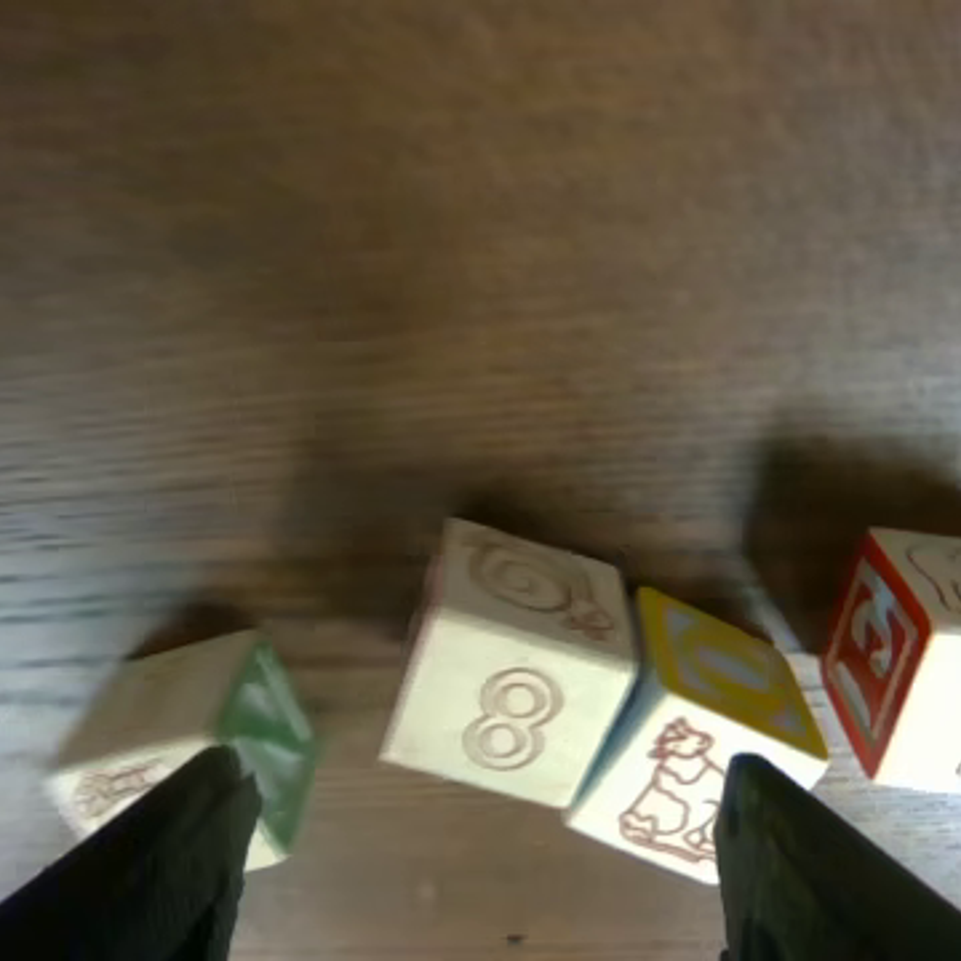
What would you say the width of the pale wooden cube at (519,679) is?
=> 3.1 cm
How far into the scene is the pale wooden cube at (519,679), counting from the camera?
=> 12.4 cm
